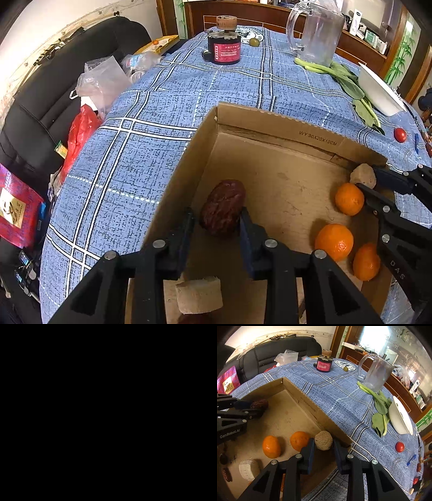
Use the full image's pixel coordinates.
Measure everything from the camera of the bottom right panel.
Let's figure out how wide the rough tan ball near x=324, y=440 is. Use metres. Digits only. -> 0.026
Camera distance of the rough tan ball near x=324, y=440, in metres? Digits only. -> 0.113
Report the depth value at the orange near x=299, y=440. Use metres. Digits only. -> 0.108
